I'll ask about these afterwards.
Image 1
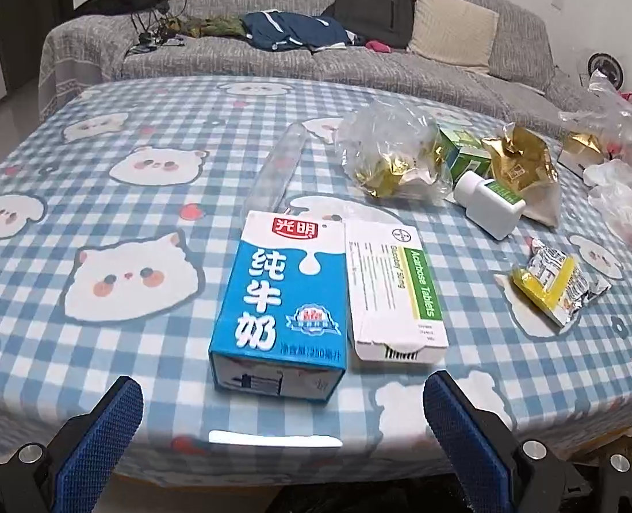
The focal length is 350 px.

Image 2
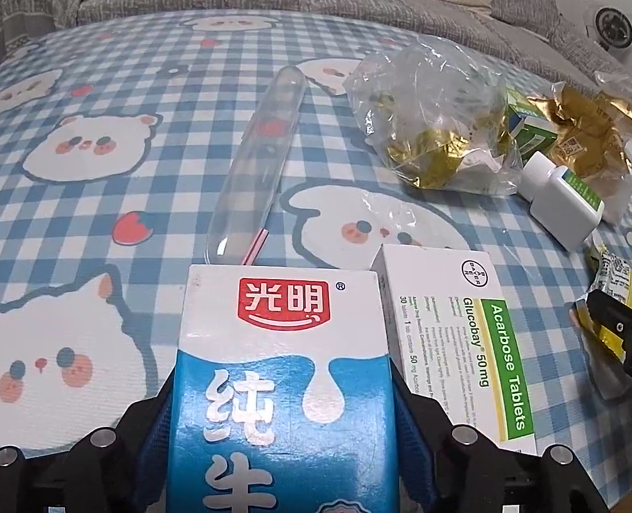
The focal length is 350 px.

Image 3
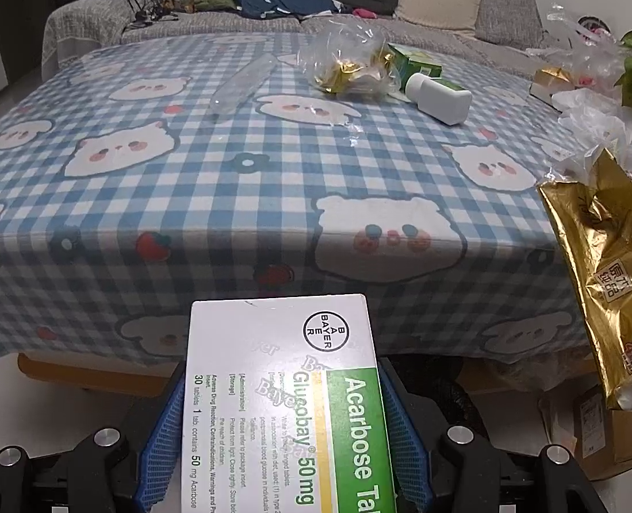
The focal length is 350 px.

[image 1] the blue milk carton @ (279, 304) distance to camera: 18 centimetres
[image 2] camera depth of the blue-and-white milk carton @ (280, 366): 10 centimetres
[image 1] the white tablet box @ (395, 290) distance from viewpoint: 22 centimetres
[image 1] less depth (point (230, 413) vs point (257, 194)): point (230, 413)
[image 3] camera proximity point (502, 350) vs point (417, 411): point (417, 411)
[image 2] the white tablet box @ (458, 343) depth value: 13 centimetres
